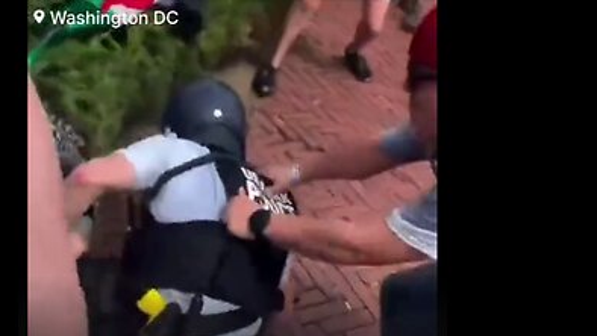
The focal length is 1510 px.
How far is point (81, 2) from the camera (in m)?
4.369
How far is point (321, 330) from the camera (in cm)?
446.7
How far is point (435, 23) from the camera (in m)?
4.396
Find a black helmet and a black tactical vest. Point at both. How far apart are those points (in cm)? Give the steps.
Black helmet: pixel (208, 117), depth ~ 439.1 cm
Black tactical vest: pixel (211, 247), depth ~ 441.6 cm
Gap across the image ~ 38.0 cm
Depth gap = 441.6 - 439.1 = 2.5 cm
Distance = sqrt(gap across the image**2 + depth gap**2) = sqrt(38.0**2 + 2.5**2) = 38.1 cm
